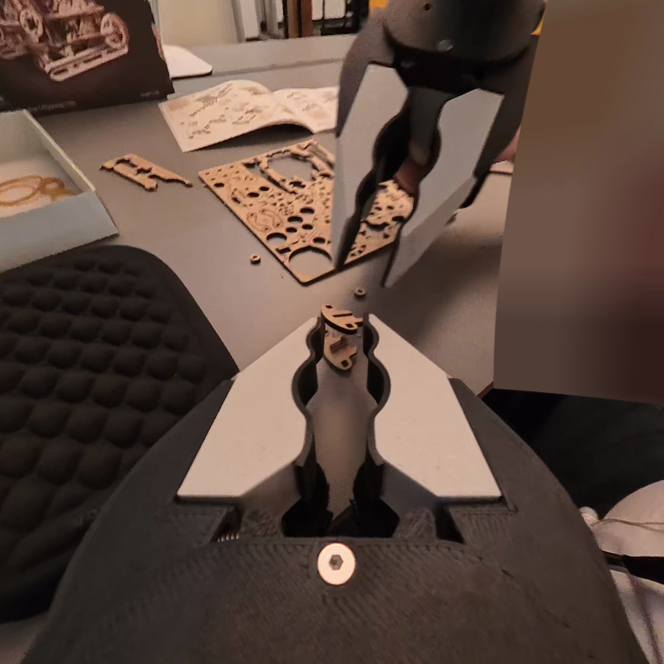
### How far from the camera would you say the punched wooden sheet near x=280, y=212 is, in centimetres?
27.0 centimetres

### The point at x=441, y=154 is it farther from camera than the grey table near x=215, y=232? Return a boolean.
false

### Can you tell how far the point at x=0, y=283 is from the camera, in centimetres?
18.6 centimetres

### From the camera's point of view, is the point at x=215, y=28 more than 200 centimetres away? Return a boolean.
true

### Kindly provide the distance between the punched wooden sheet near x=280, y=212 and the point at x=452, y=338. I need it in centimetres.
17.6 centimetres

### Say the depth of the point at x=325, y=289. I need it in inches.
8.6 inches

